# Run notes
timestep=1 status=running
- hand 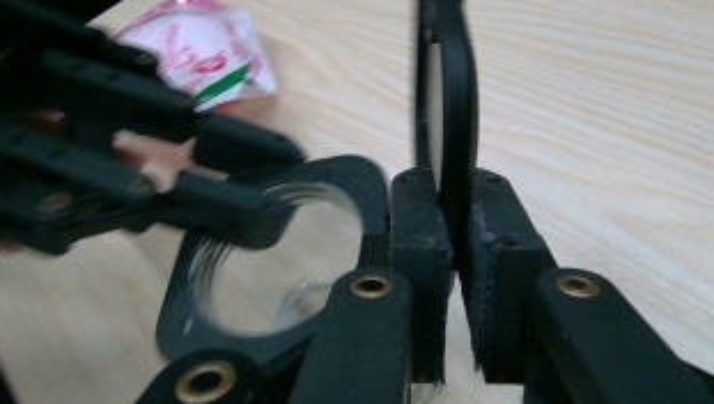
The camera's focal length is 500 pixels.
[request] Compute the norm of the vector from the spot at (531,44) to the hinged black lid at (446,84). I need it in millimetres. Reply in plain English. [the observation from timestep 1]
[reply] approx 259 mm
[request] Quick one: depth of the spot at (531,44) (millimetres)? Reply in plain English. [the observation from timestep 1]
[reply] Roughly 307 mm from the viewpoint.
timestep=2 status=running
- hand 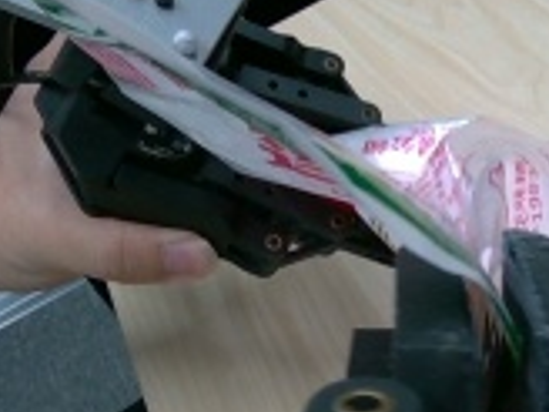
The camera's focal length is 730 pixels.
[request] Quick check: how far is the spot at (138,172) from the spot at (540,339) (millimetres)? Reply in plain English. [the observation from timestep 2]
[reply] They're about 166 mm apart.
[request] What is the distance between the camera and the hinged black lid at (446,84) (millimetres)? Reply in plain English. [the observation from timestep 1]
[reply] Around 82 mm.
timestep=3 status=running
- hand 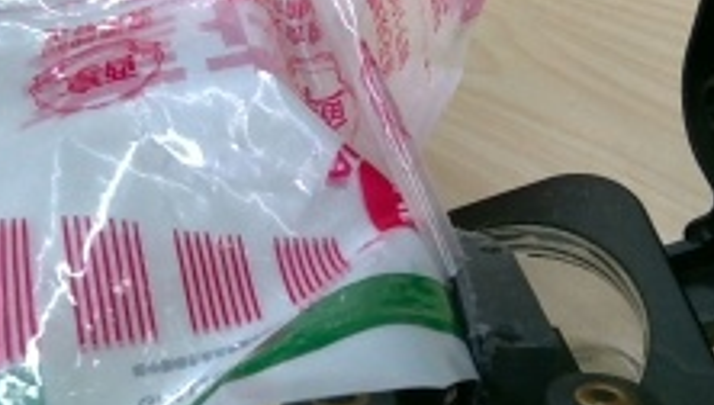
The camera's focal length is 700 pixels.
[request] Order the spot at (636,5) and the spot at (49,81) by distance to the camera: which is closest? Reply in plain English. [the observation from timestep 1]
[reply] The spot at (49,81) is in front.
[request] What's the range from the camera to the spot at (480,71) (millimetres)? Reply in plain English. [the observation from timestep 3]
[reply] I'd estimate 317 mm.
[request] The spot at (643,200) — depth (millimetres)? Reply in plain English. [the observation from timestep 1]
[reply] It's about 224 mm away.
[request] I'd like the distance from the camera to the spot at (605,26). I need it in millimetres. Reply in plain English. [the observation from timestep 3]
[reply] Its depth is about 304 mm.
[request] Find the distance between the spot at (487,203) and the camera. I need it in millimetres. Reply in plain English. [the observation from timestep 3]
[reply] About 162 mm from the camera.
